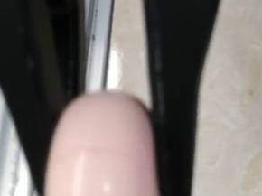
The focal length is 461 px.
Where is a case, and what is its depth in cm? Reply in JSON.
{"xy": [103, 179], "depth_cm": 8.0}
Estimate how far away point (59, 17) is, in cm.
13.2
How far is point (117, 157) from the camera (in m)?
0.082
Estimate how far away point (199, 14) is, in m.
0.085
